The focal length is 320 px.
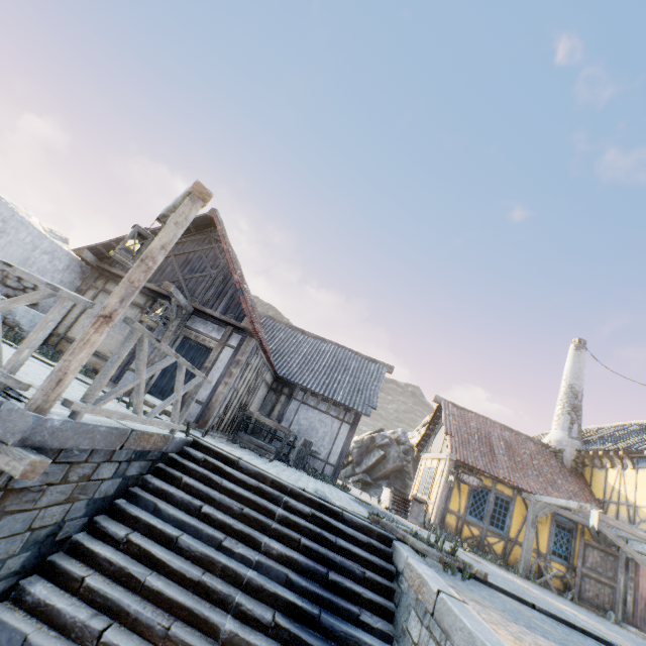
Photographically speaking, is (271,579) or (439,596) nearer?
(439,596)

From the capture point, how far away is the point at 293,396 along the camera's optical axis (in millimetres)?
14258

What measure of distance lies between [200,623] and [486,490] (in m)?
12.8

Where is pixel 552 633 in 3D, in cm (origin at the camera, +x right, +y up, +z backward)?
(321, -434, -452)

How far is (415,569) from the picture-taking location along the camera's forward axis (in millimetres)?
4602

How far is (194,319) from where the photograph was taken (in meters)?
9.85

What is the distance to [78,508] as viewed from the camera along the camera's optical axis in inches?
163

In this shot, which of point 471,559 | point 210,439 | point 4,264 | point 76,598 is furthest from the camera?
point 471,559

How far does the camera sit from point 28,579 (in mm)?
3746

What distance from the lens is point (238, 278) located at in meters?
9.41

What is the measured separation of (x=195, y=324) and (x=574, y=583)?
54.8ft

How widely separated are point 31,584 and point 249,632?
259 centimetres

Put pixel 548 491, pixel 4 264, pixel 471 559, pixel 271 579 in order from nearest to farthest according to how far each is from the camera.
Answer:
pixel 4 264 < pixel 271 579 < pixel 471 559 < pixel 548 491

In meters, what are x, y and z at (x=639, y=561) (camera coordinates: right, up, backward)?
(9.73, -7.34, -9.93)

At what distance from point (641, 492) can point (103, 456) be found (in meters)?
17.4

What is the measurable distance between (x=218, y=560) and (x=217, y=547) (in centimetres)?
29

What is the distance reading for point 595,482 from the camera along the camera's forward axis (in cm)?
1417

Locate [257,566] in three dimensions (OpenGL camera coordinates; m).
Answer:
(-0.97, -3.62, -4.80)

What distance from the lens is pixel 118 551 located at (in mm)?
4391

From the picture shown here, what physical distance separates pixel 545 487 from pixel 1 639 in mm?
16582

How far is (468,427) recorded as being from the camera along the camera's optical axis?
50.3 feet

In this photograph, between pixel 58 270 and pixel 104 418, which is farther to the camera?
pixel 58 270

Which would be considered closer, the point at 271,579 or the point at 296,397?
the point at 271,579
